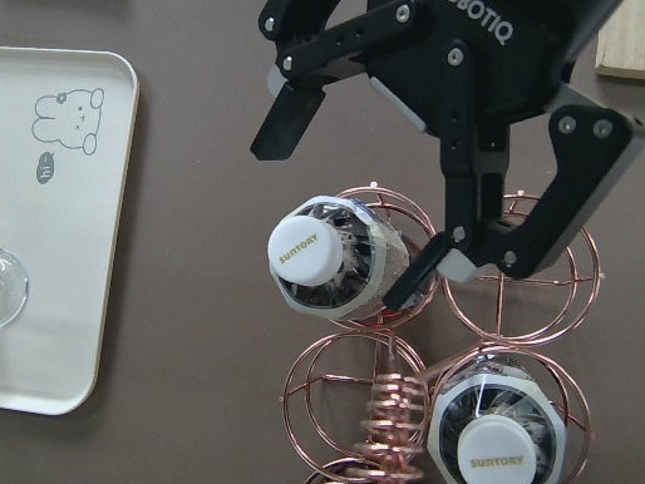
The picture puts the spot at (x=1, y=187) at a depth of 20.1 in.
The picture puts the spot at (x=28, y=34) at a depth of 20.8 in.
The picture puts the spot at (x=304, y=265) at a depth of 10.0 in.
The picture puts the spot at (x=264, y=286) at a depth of 18.6 in.
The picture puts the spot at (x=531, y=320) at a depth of 17.3 in.
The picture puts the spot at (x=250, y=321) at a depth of 18.5 in.
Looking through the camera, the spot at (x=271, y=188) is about 18.9 in away.
